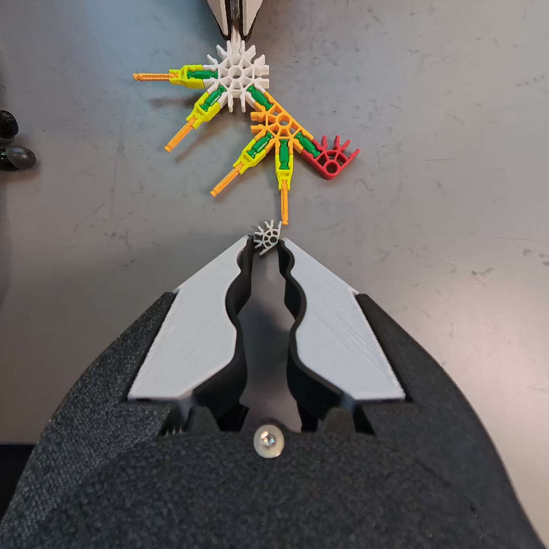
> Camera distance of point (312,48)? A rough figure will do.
about 6 inches
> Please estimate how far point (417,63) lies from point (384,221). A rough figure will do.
about 4 inches
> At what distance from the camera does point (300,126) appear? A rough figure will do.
about 6 inches
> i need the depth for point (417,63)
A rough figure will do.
about 6 inches
